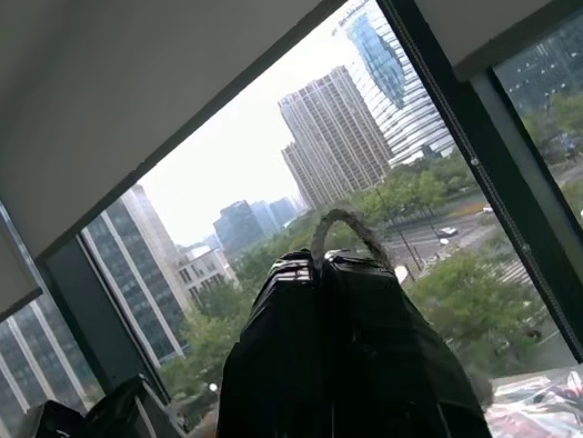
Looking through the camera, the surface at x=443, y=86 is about 25.8 inches away.
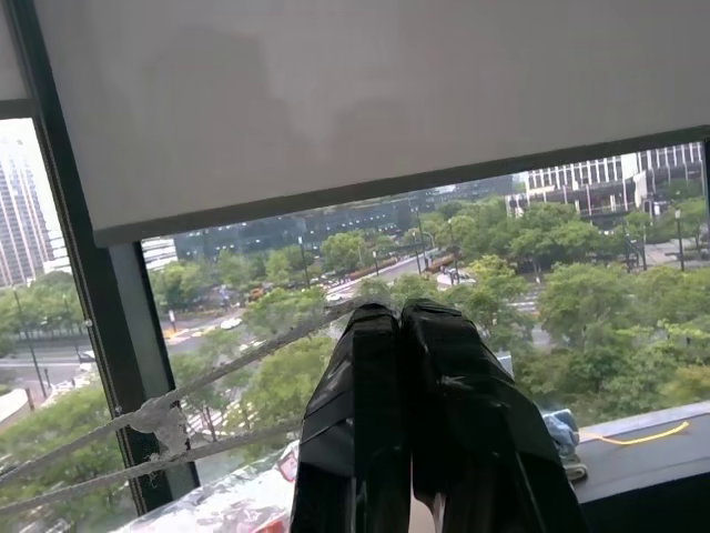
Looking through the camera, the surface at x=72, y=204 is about 27.5 inches away.
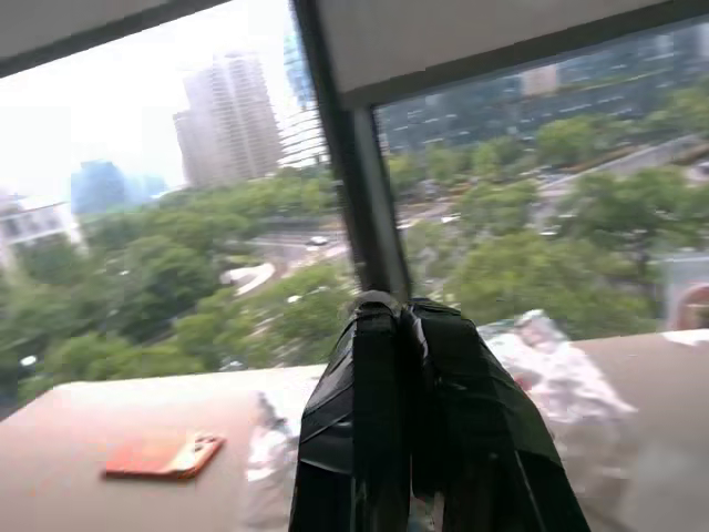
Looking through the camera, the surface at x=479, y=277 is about 33.6 inches away.
